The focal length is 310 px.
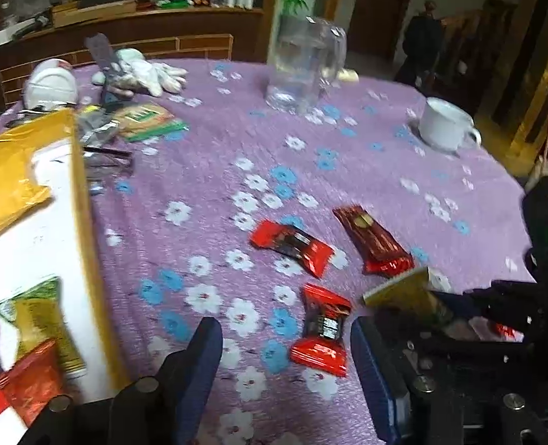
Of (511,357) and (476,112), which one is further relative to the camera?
(476,112)

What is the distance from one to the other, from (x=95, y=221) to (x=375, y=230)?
0.790 feet

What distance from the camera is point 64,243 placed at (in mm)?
197

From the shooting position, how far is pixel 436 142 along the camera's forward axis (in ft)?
1.44

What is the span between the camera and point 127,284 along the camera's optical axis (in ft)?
0.62

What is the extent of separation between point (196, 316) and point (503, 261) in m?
0.32

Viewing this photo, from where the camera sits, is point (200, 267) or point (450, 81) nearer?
point (200, 267)

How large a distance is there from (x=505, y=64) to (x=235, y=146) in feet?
7.36

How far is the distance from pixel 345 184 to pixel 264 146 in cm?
10.7

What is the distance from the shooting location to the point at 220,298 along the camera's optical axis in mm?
205

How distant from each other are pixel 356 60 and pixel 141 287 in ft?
15.07

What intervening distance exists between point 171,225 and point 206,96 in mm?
288

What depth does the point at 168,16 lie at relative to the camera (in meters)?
0.89

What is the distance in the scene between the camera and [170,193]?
0.28m

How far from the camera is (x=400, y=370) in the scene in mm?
77

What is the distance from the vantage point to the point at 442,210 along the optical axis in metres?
0.33

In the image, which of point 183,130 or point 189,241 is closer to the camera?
point 189,241

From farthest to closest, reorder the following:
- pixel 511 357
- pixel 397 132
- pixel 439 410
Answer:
pixel 397 132, pixel 511 357, pixel 439 410

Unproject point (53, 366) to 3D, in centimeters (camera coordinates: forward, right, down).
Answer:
(11.8, -11.4, 7.1)

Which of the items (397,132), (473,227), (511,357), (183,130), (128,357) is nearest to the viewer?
(511,357)

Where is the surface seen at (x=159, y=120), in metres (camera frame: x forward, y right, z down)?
(0.362, -0.143, -0.129)

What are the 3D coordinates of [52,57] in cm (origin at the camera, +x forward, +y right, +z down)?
(82.2, -82.0, -62.7)

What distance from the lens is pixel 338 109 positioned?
49.1 cm
